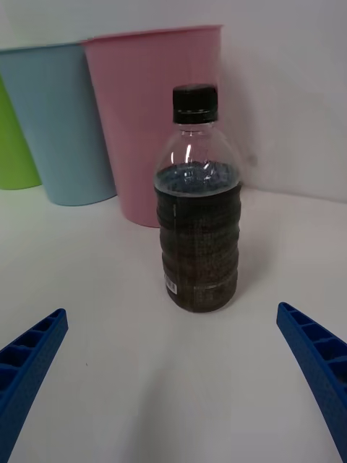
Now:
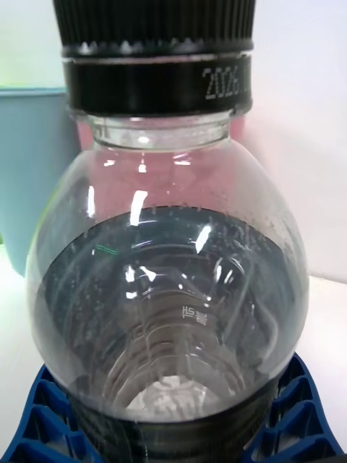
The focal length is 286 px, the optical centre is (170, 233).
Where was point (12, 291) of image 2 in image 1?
[48, 213]
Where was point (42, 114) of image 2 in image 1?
[62, 61]
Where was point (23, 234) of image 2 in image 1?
[54, 165]
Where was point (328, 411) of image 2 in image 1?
[282, 272]
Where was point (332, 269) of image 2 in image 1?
[312, 187]
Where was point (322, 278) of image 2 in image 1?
[304, 196]
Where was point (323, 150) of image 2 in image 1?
[296, 77]
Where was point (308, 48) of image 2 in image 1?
out of view
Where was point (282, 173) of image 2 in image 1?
[263, 103]
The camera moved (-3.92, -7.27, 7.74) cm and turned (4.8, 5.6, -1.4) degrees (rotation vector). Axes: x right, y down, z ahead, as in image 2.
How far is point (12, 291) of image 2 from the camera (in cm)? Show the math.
Match in image 1: (48, 213)
Lens distortion: small
With the camera's turn undone = (48, 213) rotated by (-4.8, -5.6, 1.4) degrees = (14, 233)
Disparity in y = 233 - 291 = -58 px
Pixels from centre = 233 - 233 = 0 px
Depth = (focal length * move down - pixels from centre * move ahead) / disparity = (286 * (-7.27) - 0 * 7.74) / (-58) = (-2079.22 - 0) / (-58) = -2079.22 / (-58) = 35.8 cm
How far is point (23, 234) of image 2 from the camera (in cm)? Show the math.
Match in image 1: (54, 165)
Lens distortion: small
With the camera's turn undone = (54, 165) rotated by (-4.8, -5.6, 1.4) degrees = (24, 184)
Disparity in y = 184 - 234 = -50 px
Pixels from centre = 184 - 233 = -49 px
Depth = (focal length * move down - pixels from centre * move ahead) / disparity = (286 * (-7.27) - (-49) * 7.74) / (-50) = (-2079.22 - (-379.26)) / (-50) = -1699.96 / (-50) = 34.0 cm
